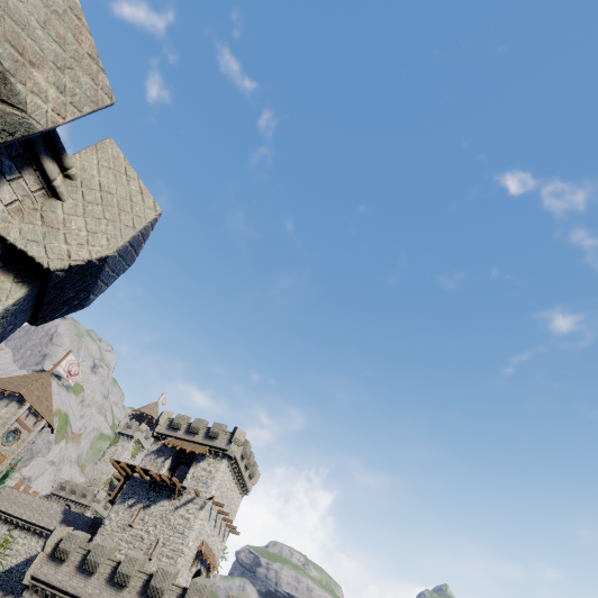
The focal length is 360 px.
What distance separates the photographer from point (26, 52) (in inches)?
124

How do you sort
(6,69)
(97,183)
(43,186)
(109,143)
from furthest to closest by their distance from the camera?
1. (109,143)
2. (97,183)
3. (43,186)
4. (6,69)

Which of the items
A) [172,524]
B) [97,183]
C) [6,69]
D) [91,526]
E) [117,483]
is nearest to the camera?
[6,69]

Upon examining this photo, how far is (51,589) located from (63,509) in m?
20.7

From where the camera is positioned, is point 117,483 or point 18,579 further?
point 117,483

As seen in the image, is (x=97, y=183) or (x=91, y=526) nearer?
(x=97, y=183)

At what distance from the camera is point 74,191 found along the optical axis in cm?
424

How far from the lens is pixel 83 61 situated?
146 inches

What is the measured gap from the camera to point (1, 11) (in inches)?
116

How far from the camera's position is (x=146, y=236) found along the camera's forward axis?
518 centimetres

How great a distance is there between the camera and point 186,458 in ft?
134

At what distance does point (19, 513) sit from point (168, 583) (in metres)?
32.1

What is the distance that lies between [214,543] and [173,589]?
1367 cm

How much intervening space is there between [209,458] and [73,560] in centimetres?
1478

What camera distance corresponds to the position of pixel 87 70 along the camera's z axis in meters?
3.76

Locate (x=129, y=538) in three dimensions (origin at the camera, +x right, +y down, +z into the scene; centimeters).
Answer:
(-1676, 2351, 3367)

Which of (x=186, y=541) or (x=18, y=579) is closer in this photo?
(x=186, y=541)

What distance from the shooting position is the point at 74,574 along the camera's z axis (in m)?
26.7

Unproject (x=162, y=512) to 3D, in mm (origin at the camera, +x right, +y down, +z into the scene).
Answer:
(-14187, 21824, 35448)

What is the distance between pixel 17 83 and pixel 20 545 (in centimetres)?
5829

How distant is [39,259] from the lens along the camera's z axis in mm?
3589

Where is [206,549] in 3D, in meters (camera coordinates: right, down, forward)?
(-9.72, 25.66, 35.60)

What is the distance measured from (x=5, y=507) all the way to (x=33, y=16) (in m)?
61.9
